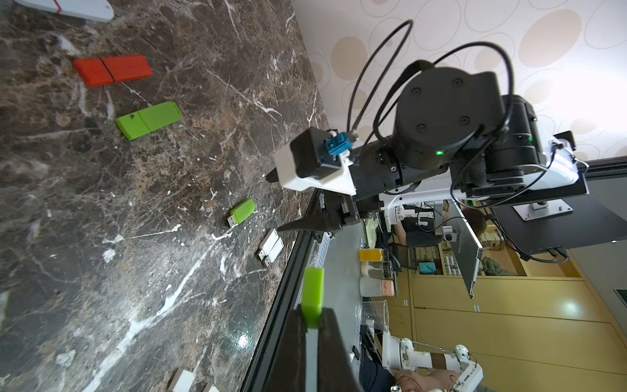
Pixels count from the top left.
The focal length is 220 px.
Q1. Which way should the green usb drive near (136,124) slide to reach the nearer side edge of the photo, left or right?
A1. left

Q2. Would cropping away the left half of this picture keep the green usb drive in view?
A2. no

